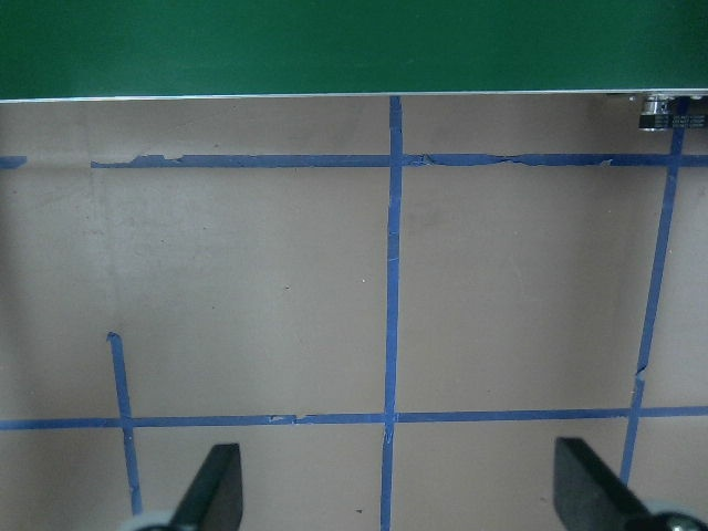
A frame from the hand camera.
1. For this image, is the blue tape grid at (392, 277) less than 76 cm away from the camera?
Yes.
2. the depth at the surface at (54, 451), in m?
0.484 m.
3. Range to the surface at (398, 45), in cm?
33.8 cm.
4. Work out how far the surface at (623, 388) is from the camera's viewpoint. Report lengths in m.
0.489 m.
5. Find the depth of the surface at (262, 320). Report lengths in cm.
45.8 cm.
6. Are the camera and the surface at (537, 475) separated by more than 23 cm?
Yes.
